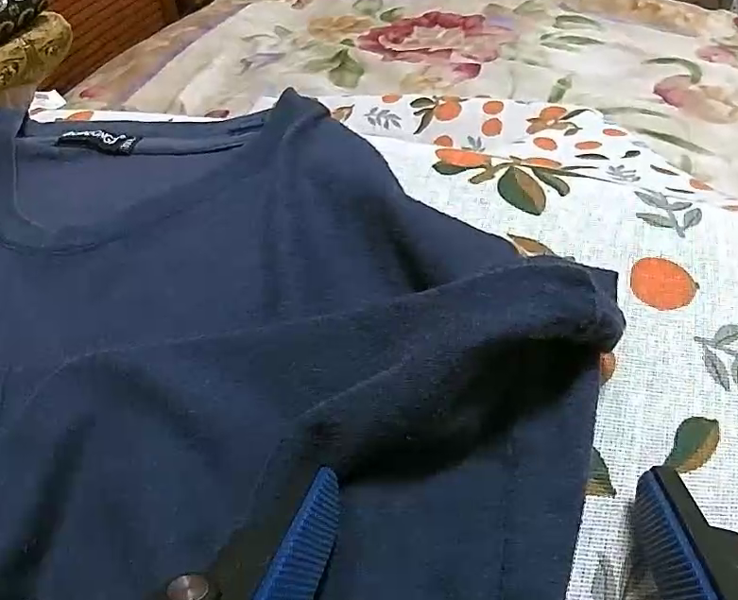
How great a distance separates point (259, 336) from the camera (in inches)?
5.47

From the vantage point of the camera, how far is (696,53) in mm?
741

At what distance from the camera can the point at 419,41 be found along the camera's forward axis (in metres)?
0.811

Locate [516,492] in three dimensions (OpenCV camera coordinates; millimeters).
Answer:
(28, 38, 110)

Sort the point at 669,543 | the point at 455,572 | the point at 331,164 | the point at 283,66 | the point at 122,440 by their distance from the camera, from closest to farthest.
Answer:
1. the point at 669,543
2. the point at 455,572
3. the point at 122,440
4. the point at 331,164
5. the point at 283,66

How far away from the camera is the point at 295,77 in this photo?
0.767 metres

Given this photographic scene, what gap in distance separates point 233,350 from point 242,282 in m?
0.024

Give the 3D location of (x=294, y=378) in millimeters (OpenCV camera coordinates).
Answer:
(-17, 17, 131)

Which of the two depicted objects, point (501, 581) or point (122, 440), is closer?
point (501, 581)

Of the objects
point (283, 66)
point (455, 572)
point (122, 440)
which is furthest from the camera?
point (283, 66)

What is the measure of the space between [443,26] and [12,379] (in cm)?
85.1

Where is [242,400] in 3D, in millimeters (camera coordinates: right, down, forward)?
(-29, 22, 131)

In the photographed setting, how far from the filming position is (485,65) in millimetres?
731

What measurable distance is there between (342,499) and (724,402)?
0.288ft

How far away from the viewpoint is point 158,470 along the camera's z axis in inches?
4.90

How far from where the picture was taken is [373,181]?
16.6 centimetres

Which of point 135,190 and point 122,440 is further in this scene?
point 135,190

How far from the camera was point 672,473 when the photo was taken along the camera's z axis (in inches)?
3.68

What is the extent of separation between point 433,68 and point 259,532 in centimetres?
73.7

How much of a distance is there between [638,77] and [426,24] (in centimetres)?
34.7

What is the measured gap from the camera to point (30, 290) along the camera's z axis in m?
0.171

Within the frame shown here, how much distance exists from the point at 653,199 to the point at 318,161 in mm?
103

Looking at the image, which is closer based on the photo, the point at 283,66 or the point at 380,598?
the point at 380,598
